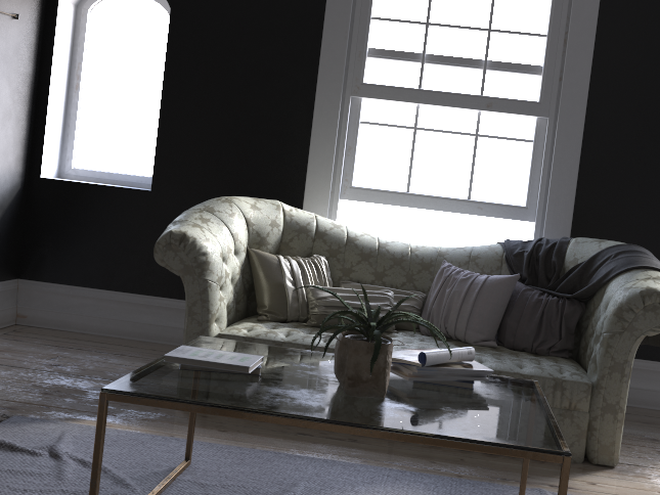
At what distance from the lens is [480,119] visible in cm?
621

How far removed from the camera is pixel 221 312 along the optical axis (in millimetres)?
4996

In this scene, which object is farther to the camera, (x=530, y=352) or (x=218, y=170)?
(x=218, y=170)

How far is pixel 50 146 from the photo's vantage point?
680cm

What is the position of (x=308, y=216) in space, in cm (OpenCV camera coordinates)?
(-14, -20, 582)

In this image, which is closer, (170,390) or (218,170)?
(170,390)

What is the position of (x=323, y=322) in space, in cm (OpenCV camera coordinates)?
(-2, 26, 311)

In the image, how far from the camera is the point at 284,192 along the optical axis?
6464 mm

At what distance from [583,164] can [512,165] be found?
49 centimetres

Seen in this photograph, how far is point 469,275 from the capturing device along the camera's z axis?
537cm

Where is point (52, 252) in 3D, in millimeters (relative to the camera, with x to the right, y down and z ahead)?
(-2012, 31, 6725)

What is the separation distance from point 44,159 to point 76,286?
963mm

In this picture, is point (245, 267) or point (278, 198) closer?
point (245, 267)

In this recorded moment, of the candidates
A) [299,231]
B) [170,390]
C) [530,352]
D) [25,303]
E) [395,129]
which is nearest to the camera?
[170,390]

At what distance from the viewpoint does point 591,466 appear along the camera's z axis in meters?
4.60

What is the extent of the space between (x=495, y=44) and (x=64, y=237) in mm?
3374

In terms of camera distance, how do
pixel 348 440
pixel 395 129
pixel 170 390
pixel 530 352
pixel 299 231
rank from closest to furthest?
1. pixel 170 390
2. pixel 348 440
3. pixel 530 352
4. pixel 299 231
5. pixel 395 129

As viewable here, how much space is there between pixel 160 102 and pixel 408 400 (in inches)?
173

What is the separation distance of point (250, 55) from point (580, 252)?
2.72 m

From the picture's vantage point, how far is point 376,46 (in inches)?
246

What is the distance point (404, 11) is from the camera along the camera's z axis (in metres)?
6.20

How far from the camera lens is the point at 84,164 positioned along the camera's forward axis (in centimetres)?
701

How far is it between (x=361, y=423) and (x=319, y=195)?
12.0 feet
